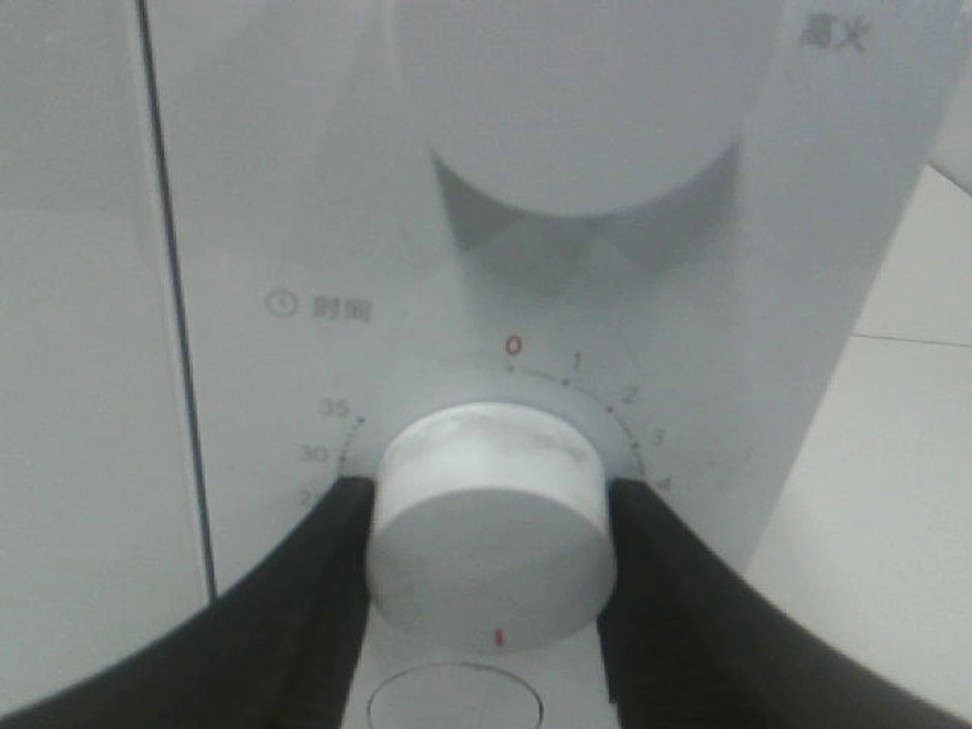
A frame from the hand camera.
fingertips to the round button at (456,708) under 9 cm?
yes
